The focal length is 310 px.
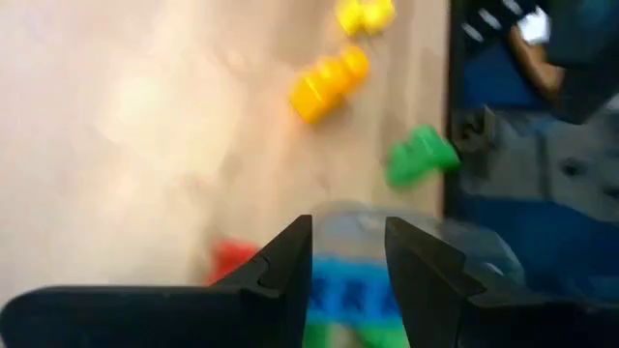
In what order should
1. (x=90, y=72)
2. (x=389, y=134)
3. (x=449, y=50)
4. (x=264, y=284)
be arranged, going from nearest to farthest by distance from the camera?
1. (x=264, y=284)
2. (x=90, y=72)
3. (x=389, y=134)
4. (x=449, y=50)

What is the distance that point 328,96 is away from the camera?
268mm

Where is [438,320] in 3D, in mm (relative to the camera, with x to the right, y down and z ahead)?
(27, 31, 68)

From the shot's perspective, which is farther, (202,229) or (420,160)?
(420,160)

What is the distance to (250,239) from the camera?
0.249m

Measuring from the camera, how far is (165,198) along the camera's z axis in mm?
230

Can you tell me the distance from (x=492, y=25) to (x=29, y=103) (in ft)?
2.606

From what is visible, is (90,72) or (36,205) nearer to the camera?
(36,205)

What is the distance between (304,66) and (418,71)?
6.56 inches

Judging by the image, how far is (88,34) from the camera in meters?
0.238

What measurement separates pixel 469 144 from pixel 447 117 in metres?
0.062

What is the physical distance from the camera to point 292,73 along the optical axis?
31.2cm

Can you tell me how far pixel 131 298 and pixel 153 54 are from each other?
27.2cm

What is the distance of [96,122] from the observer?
0.224 meters

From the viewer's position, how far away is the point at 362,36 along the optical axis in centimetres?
37.2

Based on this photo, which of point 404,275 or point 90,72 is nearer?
point 404,275

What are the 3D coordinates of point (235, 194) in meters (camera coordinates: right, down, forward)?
(-0.062, 0.014, 0.254)

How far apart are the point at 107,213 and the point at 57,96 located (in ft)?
0.299

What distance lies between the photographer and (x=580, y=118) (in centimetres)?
12.5

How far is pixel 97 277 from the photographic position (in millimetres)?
200

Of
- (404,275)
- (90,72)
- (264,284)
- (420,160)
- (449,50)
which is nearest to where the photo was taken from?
(264,284)

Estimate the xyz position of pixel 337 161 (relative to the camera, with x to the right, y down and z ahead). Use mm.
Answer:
(24, -15, 305)

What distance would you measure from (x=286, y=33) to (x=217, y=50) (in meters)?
0.080
